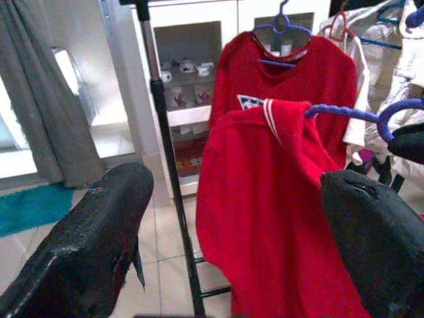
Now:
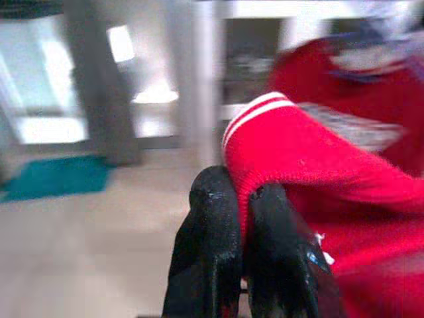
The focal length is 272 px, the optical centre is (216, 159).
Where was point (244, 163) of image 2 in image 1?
moved
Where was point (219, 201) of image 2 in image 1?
on the gripper
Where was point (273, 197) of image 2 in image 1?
on the gripper
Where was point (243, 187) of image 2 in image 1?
moved
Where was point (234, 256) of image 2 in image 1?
on the gripper
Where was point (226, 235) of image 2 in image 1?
on the gripper
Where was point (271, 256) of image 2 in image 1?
on the gripper
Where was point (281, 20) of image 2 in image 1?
[212, 23]
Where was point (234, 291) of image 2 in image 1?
on the gripper
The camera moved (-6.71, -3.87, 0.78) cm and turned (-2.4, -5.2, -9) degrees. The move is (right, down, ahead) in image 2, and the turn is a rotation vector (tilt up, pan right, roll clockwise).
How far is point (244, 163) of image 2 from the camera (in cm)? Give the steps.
Same point in image 1: it moved, so can't triangulate
Depth by eye ≈ 7.7 cm
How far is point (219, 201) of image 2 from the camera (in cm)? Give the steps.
Same point in image 1: it moves with the camera, so can't triangulate
Depth by eye ≈ 6.7 cm
